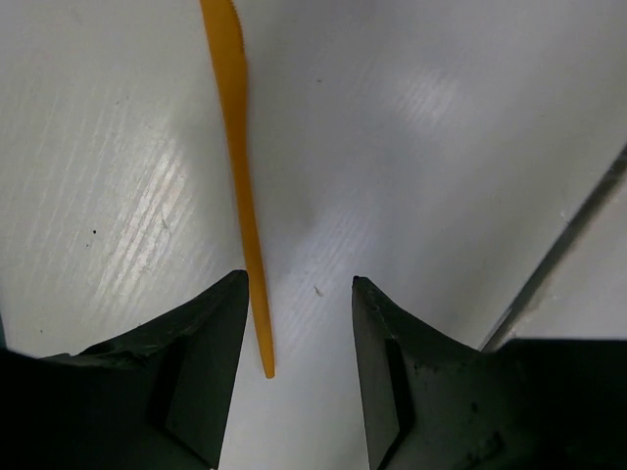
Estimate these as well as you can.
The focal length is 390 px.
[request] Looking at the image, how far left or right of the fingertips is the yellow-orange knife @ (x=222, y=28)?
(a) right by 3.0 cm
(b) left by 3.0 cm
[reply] b
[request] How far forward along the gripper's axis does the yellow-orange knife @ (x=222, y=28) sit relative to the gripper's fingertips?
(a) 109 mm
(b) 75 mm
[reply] b
